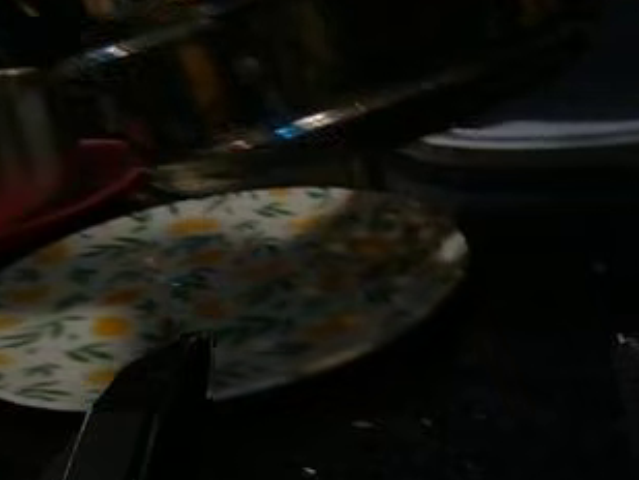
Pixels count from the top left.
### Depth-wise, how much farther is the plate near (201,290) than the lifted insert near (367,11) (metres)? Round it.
0.12

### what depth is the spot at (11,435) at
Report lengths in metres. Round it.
0.25

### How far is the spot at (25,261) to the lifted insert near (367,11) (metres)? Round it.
0.22

